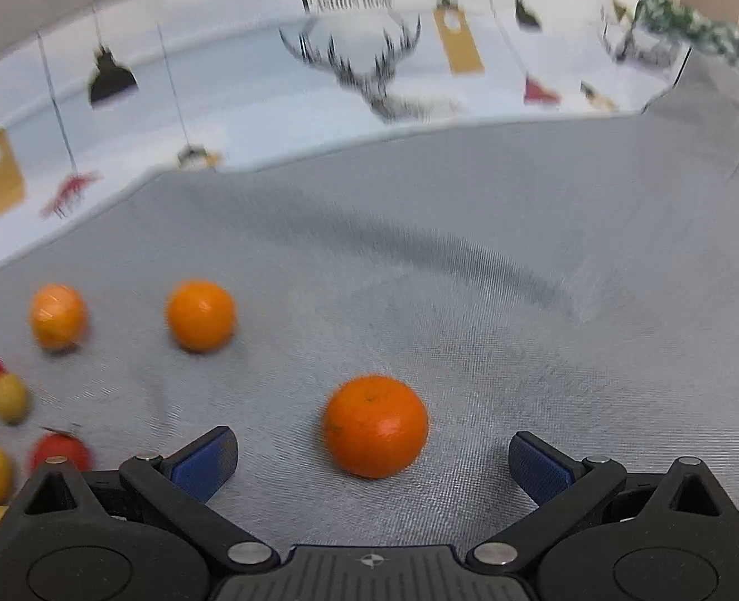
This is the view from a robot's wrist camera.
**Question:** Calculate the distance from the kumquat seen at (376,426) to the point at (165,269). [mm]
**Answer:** 178

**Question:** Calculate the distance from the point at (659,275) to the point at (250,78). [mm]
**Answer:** 439

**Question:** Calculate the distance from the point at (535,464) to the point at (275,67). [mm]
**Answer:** 470

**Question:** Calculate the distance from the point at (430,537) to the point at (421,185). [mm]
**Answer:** 246

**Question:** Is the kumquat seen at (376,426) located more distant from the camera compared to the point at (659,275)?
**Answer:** No.

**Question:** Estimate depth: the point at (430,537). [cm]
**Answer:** 11.8

